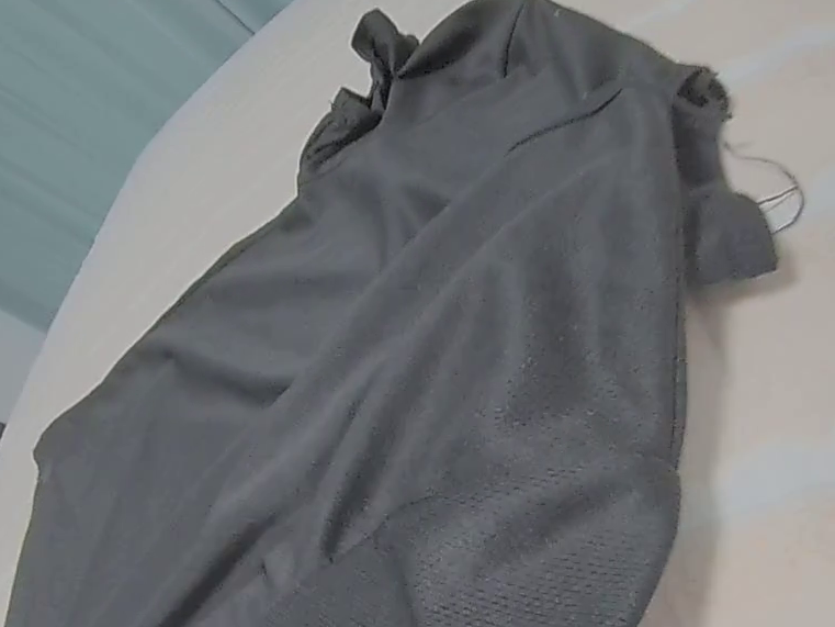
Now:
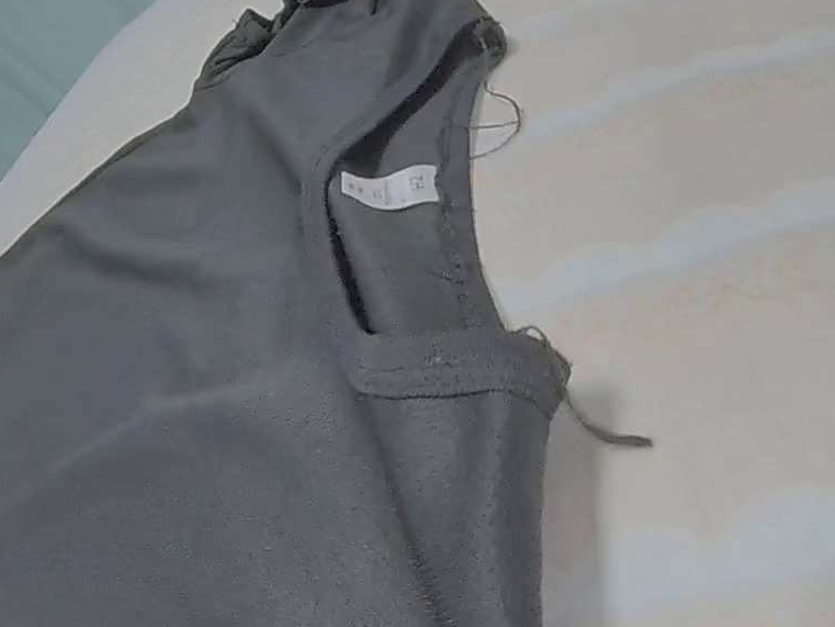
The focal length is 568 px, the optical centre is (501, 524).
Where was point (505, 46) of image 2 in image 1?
[726, 97]
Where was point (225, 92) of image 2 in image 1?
[349, 181]
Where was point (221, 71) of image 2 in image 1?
[325, 160]
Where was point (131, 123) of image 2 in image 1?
[214, 230]
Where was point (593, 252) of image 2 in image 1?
out of view
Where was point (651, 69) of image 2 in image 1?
out of view
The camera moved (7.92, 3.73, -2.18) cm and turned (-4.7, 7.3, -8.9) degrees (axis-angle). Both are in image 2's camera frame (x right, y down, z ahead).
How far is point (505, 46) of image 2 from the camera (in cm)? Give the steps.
In image 1: (726, 97)
Lens distortion: too large to triangulate
Depth by eye ≈ 18.1 cm
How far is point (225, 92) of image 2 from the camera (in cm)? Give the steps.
In image 1: (349, 181)
Lens distortion: too large to triangulate
Depth by eye ≈ 26.6 cm
